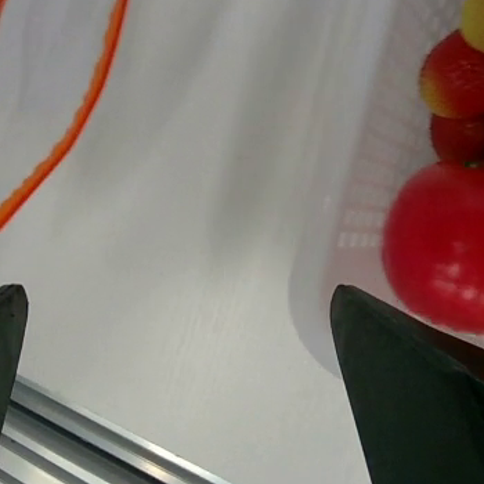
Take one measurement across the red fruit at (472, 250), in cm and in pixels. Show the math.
Actual size ≈ 6.9 cm
Edges: (472, 168), (472, 332)
Apparent size = 332 - 168 = 164 px
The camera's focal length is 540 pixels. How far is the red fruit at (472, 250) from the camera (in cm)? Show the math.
Depth = focal length * actual size / apparent size = 540 * 6.9 / 164 = 22.7 cm
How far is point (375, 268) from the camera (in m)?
0.31
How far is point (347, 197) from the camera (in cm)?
31.3
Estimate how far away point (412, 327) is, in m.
0.11
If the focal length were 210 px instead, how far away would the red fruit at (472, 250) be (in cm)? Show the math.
Depth = focal length * actual size / apparent size = 210 * 6.9 / 164 = 8.8 cm
